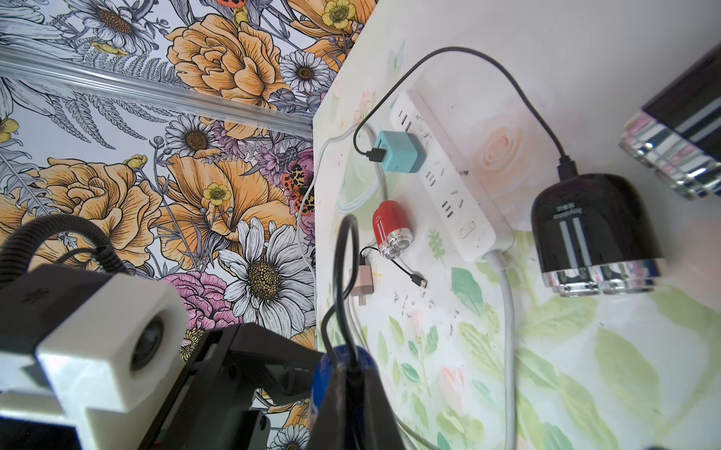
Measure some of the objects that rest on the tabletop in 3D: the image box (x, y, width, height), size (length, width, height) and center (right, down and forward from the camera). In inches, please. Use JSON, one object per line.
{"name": "white power strip", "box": [390, 91, 124, 171], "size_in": [8.3, 1.7, 1.0], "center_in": [3.5, -2.4, 11.0]}

